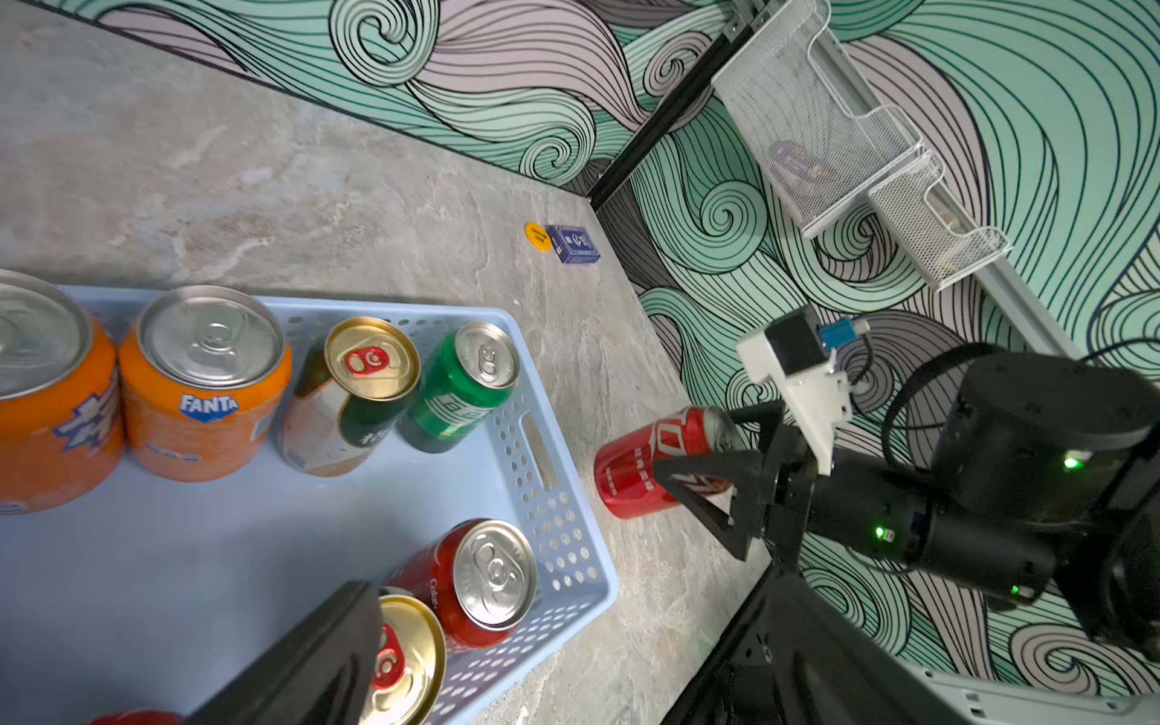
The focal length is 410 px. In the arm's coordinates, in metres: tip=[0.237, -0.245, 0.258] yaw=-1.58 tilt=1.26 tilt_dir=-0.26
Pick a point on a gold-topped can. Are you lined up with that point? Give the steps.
Gold-topped can: pixel (402, 658)
Spot straight below the gripper: (319, 685)
Gap right in the image: about 0.008 m
Gap up in the image: about 0.003 m
Image right, in the arm's axes = (cos(yaw), sin(yaw)) = (cos(-1.58), sin(-1.58)) = (-0.009, -1.000)
Image up, in the arm's axes = (-sin(yaw), cos(yaw)) = (1.000, -0.009)
Move = gap right * image right + gap up * image up = 0.008 * (-0.009, -1.000) + 0.003 * (1.000, -0.009) = (0.003, -0.008) m
New position = tip + move = (0.237, -0.245) + (0.003, -0.008) = (0.240, -0.253) m
Distance to move = sqrt(0.003^2 + (-0.008)^2) = 0.009 m
Lined up (within 0.02 m)? 0.009 < 0.02, so yes
